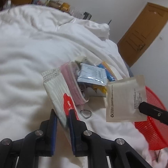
Q: Depth of the thin white packet at <124, 99> from the viewer?
A: 178 millimetres
Q: Between the spot at <113, 85> and the red label at <68, 103>, which is nearer the lens?
A: the red label at <68, 103>
Q: Distance between the thin white packet at <124, 99> and the spot at <109, 21> please
A: 2619 millimetres
Q: Need the closer of the spot at <36, 2> and the spot at <14, 24> to the camera.
A: the spot at <14, 24>
